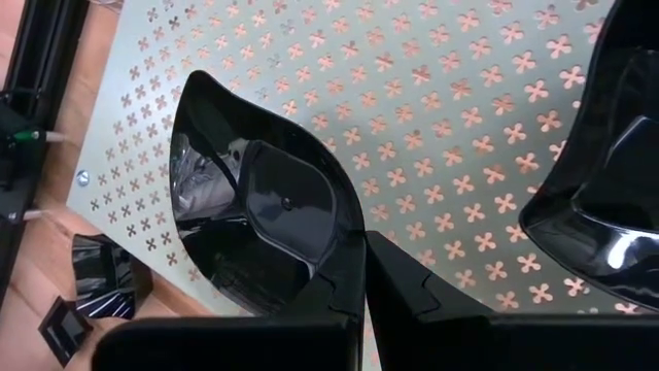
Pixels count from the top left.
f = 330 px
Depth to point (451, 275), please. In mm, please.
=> 127 mm.
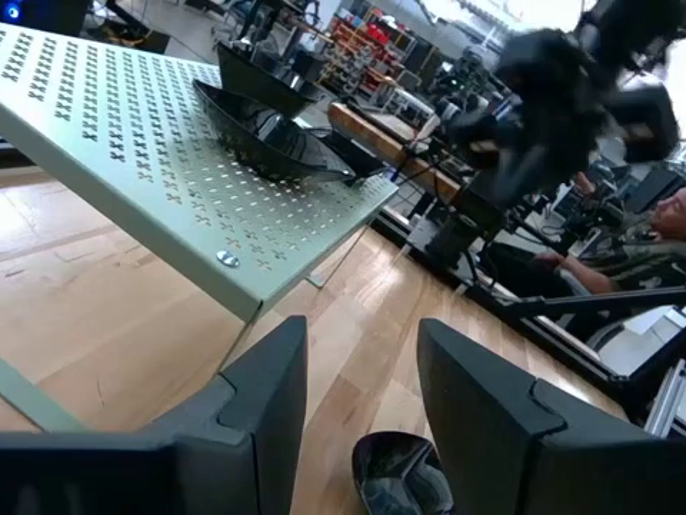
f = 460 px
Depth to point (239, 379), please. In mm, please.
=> 72 mm.
